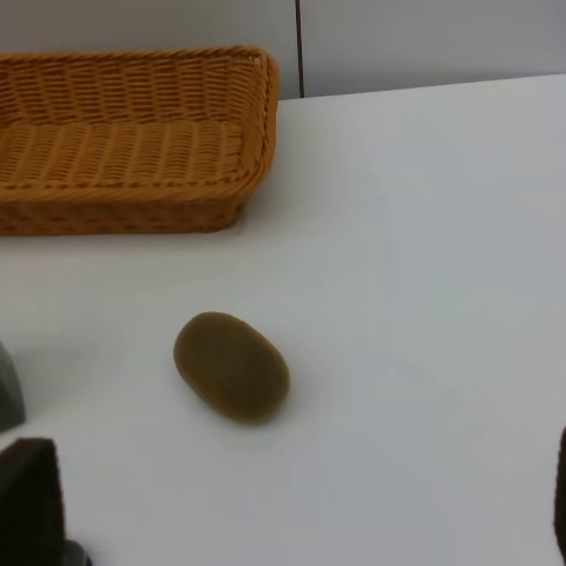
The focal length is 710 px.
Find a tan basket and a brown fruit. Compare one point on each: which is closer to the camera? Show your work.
Tan basket: at (84, 218), depth ≈ 54.6 cm
Brown fruit: at (231, 366), depth ≈ 42.5 cm
Comparison: 42.5 < 54.6
Closer: brown fruit
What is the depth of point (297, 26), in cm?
68.0
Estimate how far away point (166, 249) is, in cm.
55.7
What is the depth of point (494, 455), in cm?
41.5
